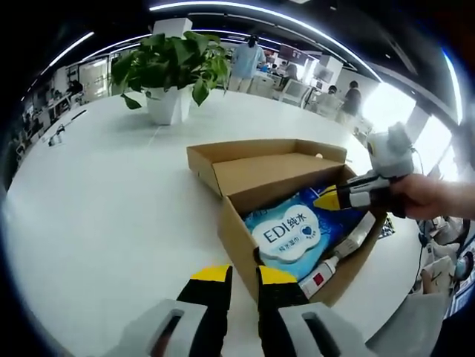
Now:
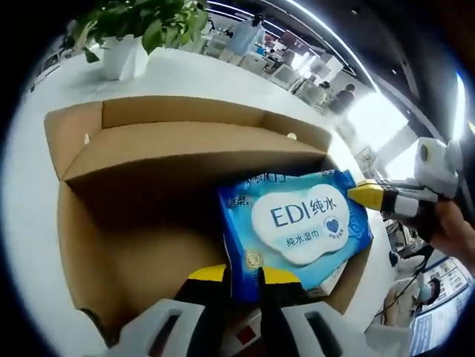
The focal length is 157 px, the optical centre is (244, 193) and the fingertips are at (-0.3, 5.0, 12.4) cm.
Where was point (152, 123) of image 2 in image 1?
[222, 162]
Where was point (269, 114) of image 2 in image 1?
[299, 142]
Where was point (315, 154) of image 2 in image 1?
[336, 167]
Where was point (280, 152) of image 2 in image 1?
[313, 172]
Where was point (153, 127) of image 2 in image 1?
[225, 167]
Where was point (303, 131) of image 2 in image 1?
[325, 150]
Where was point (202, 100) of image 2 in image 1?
[253, 140]
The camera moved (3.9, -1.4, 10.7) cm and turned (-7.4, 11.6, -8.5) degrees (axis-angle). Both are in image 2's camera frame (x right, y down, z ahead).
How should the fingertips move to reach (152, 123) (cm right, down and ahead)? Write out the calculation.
In image 1: (222, 162)
Lens distortion: too large to triangulate
Depth by eye: about 16.7 cm
Right of the camera: about -12.3 cm
Down from the camera: about -9.3 cm
Offset = (right, down, depth) - fingertips = (-12.3, -9.3, 16.7) - (-0.3, 5.0, 12.4) = (-12.0, -14.3, 4.3) cm
Would the fingertips close on that exact spot? no
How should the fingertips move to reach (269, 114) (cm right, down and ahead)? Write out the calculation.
In image 1: (299, 142)
Lens distortion: too large to triangulate
Depth by eye: about 28.5 cm
Right of the camera: about 5.0 cm
Down from the camera: about -15.9 cm
Offset = (right, down, depth) - fingertips = (5.0, -15.9, 28.5) - (-0.3, 5.0, 12.4) = (5.3, -20.9, 16.1) cm
Would the fingertips close on that exact spot? no
